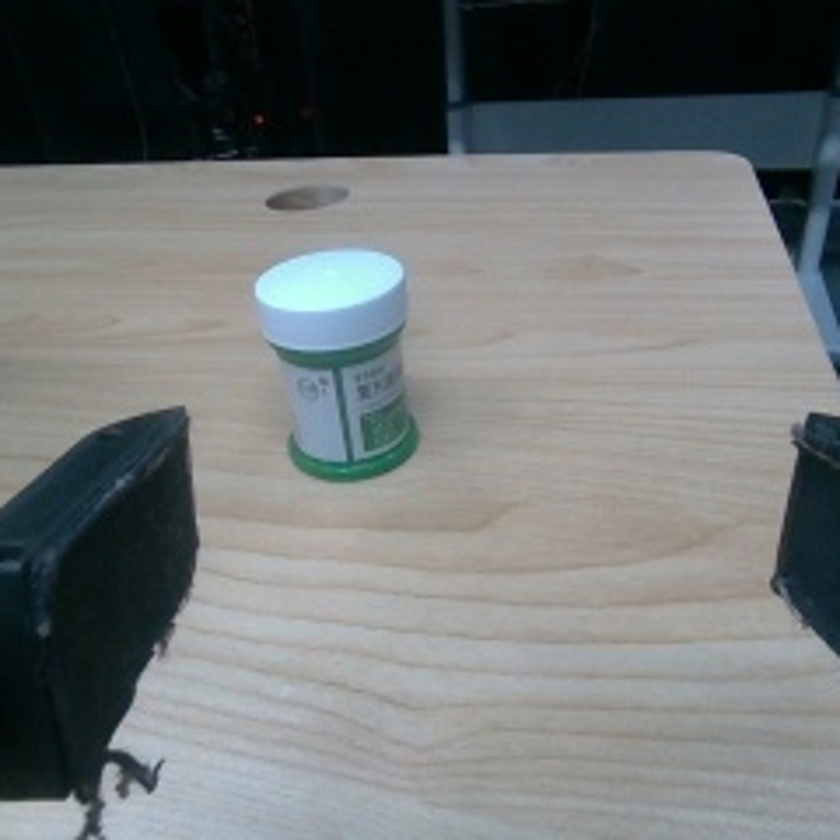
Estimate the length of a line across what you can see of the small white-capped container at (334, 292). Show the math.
Actual span: about 6.3 cm
Edges: (327, 254), (347, 477)
Span in pixels = sqrt((347 - 327)^2 + (477 - 254)^2) = 224 px
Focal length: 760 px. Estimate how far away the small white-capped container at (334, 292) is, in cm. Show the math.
Depth = focal length * actual span / span in pixels = 760 * 6.3 / 224 = 21.4 cm
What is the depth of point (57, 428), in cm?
25.5
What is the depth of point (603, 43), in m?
1.66
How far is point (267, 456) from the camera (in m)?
0.23
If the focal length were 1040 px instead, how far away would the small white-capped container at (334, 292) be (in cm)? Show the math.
Depth = focal length * actual span / span in pixels = 1040 * 6.3 / 224 = 29.2 cm
